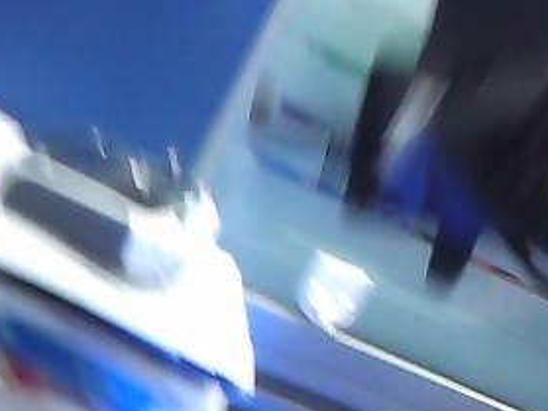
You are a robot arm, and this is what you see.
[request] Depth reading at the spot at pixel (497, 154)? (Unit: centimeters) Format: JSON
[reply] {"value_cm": 31.9}
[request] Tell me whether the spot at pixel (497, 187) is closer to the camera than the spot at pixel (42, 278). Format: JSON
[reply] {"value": true}
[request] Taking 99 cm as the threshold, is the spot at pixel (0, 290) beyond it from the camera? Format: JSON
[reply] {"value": false}
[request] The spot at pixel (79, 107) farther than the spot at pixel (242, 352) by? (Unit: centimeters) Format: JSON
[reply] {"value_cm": 16.0}
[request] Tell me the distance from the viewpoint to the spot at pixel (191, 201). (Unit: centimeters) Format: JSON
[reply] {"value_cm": 69.1}
